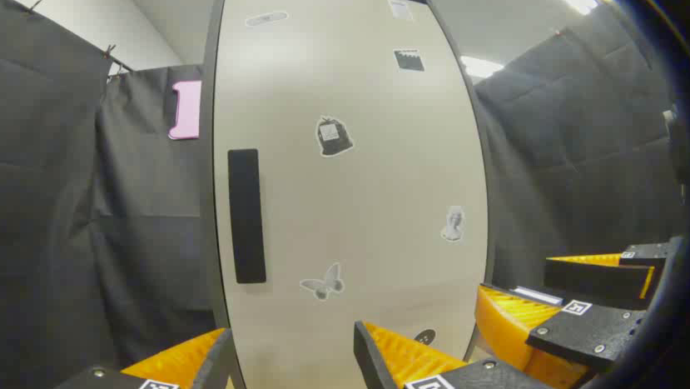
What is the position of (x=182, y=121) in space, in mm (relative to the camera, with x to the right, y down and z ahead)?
(-481, -257, 667)

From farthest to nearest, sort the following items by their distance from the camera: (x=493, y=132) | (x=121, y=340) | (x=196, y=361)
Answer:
1. (x=121, y=340)
2. (x=493, y=132)
3. (x=196, y=361)

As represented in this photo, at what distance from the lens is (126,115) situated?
24.53 inches

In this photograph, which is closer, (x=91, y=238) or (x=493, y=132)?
(x=493, y=132)

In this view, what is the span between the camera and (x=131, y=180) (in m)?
0.622

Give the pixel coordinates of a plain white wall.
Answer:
(86,2)

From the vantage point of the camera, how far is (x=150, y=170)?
641 millimetres

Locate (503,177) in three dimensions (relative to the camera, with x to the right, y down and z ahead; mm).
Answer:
(323, -34, 466)

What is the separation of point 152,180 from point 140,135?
0.181 metres

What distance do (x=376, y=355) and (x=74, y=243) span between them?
98.9 cm

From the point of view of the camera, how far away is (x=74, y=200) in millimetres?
540

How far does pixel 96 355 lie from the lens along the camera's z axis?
0.438 m

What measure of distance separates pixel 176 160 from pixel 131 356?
34.44 inches

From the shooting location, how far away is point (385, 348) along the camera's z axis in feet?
0.356

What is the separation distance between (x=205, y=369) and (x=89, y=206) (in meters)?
0.961

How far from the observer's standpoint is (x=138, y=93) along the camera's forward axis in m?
0.617

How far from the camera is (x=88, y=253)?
573 millimetres

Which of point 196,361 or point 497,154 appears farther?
point 497,154
